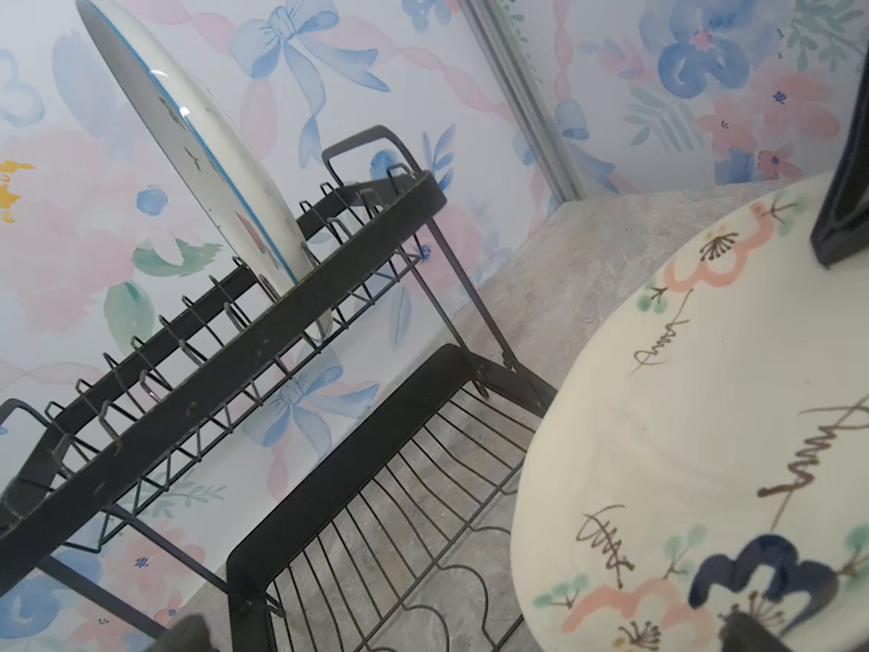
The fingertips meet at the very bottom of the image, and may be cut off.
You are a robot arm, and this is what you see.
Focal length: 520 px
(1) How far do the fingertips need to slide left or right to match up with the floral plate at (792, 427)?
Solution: right by 10.7 centimetres
